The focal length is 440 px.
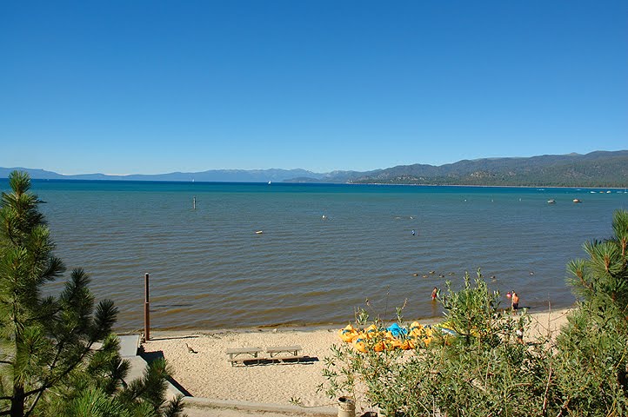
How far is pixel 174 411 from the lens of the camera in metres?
4.88

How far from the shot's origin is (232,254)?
3284cm

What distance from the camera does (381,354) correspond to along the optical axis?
5098mm

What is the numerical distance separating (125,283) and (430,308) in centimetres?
1625

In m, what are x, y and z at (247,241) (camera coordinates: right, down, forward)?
(-5.72, 2.88, 38.03)

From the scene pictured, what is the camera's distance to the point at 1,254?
12.6ft

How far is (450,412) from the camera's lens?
4305mm

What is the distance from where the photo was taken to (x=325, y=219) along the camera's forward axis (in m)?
57.5

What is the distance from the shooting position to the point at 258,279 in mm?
25984

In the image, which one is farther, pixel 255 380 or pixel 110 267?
pixel 110 267

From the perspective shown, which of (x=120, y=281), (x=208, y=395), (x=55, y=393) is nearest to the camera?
(x=55, y=393)

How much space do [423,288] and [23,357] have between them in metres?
23.4

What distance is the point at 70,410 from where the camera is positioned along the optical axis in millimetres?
3258

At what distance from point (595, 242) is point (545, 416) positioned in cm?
203

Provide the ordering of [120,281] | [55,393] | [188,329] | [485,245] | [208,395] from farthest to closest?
[485,245], [120,281], [188,329], [208,395], [55,393]

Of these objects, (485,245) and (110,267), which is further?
(485,245)

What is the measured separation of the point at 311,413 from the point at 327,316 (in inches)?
421

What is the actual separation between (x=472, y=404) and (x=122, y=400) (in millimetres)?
3427

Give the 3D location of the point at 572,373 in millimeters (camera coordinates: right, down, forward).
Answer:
(2416, 1539, 4129)

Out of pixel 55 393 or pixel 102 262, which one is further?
pixel 102 262

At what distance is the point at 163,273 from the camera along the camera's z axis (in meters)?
26.5

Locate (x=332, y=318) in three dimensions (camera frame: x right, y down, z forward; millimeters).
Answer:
(872, 5131, 20625)

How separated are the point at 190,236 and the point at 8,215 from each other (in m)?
37.4
